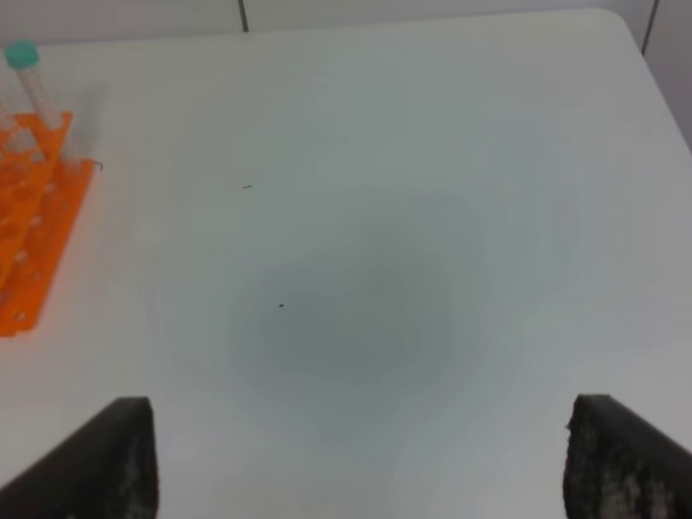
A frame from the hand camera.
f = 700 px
(1) Estimate the true distance between point (466, 182) and point (423, 358).
A: 28.2 centimeters
B: 16.7 centimeters
Solution: B
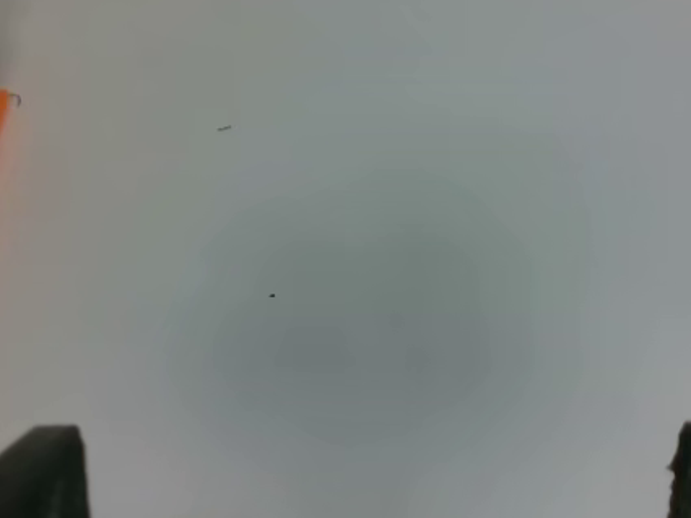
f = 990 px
(2) Estimate the true distance between point (516, 395) and point (60, 320).
A: 21.4 centimeters
B: 42.8 centimeters
Solution: A
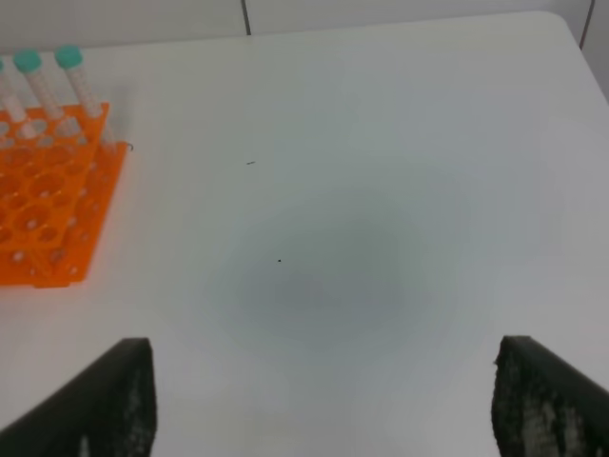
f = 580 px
(3) Estimate the true distance between point (349, 183) and point (593, 198).
A: 86.8 centimeters
B: 20.5 centimeters
C: 178.4 centimeters
D: 42.2 centimeters
Solution: B
